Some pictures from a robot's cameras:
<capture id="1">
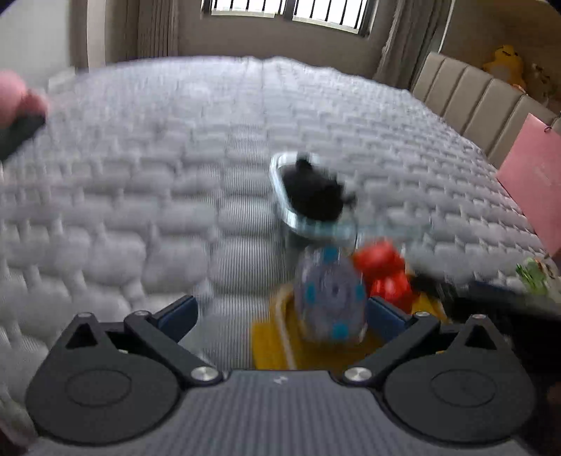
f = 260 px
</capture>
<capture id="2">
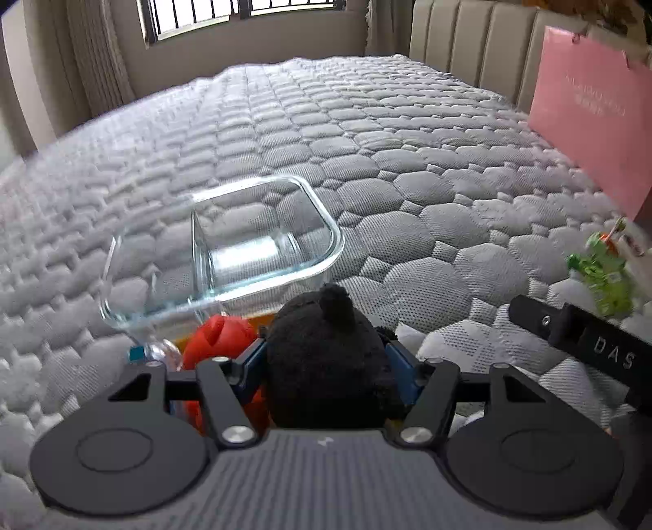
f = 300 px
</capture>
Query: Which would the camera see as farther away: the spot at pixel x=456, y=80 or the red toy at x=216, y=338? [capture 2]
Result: The spot at pixel x=456, y=80
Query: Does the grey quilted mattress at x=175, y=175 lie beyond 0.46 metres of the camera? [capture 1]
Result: No
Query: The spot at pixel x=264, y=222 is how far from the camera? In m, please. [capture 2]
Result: 0.315 metres
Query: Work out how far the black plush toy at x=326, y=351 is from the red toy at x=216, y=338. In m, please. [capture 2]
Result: 0.071 metres
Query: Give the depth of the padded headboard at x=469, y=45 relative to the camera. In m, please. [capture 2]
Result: 0.734 metres
